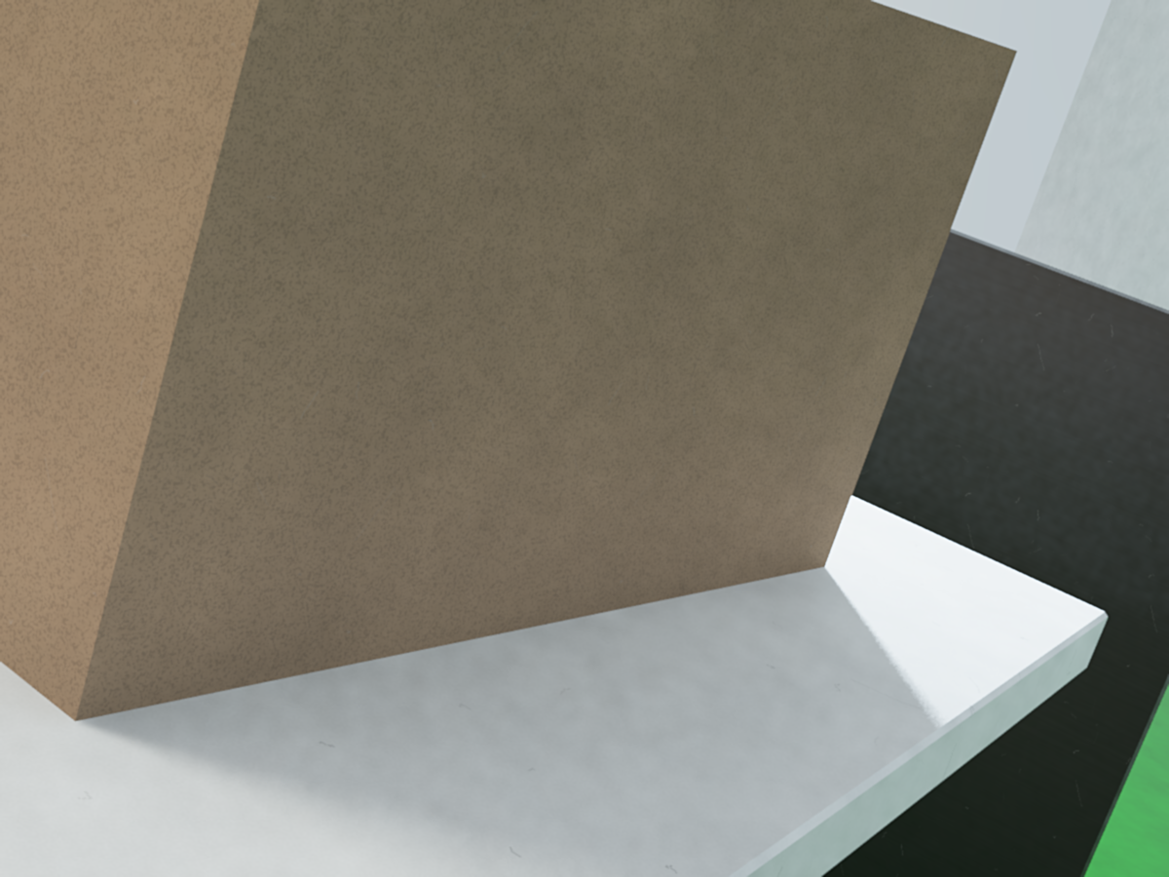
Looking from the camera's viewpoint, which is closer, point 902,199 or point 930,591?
point 902,199

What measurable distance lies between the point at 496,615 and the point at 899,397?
57.0cm

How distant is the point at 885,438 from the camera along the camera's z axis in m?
1.08

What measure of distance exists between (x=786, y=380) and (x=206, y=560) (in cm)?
26.6

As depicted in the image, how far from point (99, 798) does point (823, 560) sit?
393 mm

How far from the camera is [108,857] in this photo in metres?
0.38

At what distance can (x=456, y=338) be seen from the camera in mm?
485

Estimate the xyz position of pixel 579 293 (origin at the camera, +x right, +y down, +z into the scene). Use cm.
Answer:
(-0.2, -4.2, 52.1)

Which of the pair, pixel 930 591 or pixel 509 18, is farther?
pixel 930 591

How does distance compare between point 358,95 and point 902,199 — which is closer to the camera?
point 358,95

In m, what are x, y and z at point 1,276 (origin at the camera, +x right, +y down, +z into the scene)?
(-0.145, -0.040, 0.441)

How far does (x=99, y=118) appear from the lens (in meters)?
0.42

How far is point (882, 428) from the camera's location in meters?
1.08

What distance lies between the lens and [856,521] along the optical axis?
0.82 m

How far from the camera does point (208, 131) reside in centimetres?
39.5

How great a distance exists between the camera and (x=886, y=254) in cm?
66.4

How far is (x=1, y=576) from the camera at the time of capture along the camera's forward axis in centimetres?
44.6

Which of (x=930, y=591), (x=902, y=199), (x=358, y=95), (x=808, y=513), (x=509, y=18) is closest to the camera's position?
(x=358, y=95)

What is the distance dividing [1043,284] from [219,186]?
0.72 m

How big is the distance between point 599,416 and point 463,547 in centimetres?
6.3

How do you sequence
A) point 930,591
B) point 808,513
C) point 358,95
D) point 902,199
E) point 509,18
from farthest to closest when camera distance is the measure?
point 930,591 → point 808,513 → point 902,199 → point 509,18 → point 358,95

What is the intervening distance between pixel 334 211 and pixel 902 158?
281 mm

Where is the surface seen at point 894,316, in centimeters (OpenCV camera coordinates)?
(12.1, -4.8, 69.2)
